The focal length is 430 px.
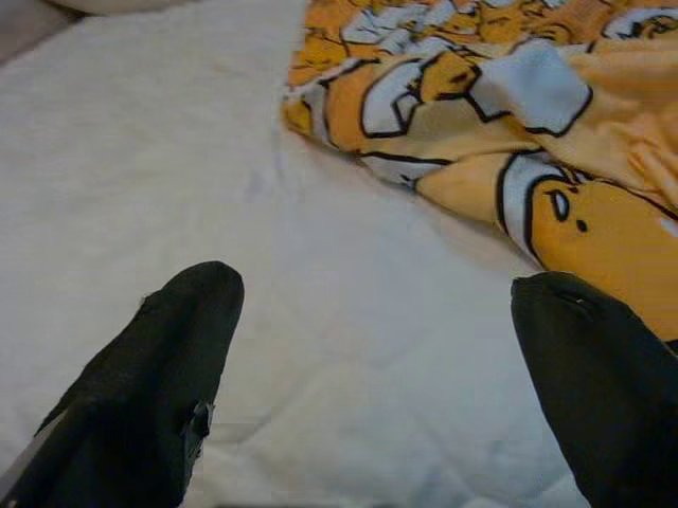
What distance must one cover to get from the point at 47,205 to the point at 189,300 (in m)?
0.54

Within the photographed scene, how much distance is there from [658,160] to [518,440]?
239 millimetres

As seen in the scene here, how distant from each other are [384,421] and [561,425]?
0.21 metres

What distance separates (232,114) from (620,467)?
23.86 inches

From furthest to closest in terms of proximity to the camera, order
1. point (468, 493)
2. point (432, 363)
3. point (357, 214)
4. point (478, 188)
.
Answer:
point (357, 214) → point (478, 188) → point (432, 363) → point (468, 493)

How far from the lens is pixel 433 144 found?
37.4cm

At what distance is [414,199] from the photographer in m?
0.40

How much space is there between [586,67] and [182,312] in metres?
0.45

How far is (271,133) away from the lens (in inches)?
21.07

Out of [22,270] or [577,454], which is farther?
[22,270]

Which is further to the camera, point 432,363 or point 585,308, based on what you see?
point 432,363

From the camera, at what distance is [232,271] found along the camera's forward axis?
10.0 centimetres

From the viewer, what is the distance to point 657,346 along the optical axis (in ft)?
0.22

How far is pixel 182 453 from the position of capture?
71 mm

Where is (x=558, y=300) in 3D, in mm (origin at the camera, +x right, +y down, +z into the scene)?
(41, 8, 83)

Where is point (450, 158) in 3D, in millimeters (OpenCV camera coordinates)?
(90, -83, 366)

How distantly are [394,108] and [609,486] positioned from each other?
0.35 meters

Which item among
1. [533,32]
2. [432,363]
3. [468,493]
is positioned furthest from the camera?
[533,32]

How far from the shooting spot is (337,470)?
0.27 meters

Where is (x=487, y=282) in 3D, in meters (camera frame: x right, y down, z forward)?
(0.107, 0.019, 0.322)

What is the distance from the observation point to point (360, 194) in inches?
16.56

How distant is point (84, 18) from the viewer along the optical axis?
114.2 centimetres

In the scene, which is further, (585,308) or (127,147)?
(127,147)
